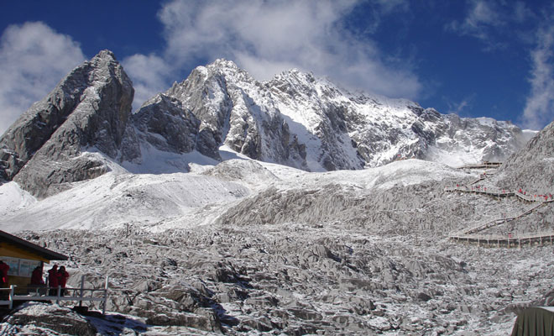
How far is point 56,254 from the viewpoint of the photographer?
21047 millimetres

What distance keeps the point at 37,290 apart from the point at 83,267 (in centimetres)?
1134

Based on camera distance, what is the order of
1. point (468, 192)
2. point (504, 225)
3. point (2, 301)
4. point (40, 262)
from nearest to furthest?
1. point (2, 301)
2. point (40, 262)
3. point (504, 225)
4. point (468, 192)

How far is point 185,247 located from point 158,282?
13.2 m

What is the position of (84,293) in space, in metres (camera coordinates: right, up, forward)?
(-9.27, -6.04, 25.72)

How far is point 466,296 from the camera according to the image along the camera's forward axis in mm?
34844

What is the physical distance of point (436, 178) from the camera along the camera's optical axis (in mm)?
73062

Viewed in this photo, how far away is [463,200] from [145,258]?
1624 inches

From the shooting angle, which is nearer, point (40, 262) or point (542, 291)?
point (40, 262)

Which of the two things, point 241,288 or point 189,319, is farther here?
point 241,288

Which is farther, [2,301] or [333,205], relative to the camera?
[333,205]

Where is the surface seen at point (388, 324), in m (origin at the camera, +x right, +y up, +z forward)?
(5.81, -8.18, 27.91)

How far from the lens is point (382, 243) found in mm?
51250

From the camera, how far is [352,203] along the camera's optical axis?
7081cm

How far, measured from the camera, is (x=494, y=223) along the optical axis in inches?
2126

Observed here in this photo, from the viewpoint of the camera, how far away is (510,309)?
2942cm

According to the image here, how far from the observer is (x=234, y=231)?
52500 mm

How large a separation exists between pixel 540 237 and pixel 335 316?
96.7 ft

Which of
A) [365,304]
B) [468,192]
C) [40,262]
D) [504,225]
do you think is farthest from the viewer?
[468,192]

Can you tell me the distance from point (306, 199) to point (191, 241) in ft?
112

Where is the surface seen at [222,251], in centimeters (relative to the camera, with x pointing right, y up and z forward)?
(-406, -626, 4003)

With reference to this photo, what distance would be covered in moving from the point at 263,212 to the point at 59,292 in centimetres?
5616

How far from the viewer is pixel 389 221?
6006 cm
